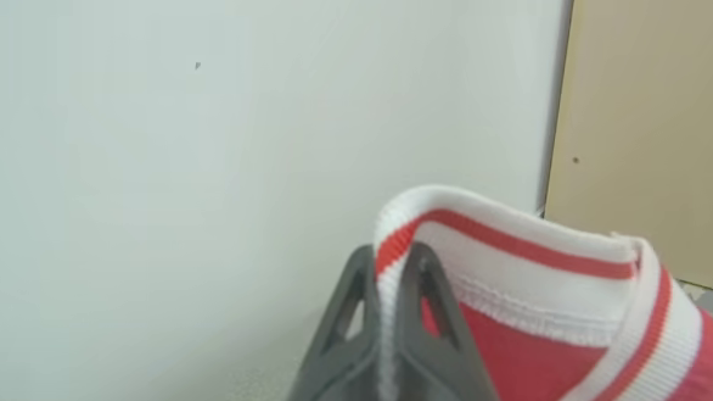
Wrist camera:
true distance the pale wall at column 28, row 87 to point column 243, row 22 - 21 centimeters
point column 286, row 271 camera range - 69 centimeters
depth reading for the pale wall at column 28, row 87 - 43 centimeters
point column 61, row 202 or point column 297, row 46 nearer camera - point column 61, row 202
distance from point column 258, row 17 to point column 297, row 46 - 6 centimeters
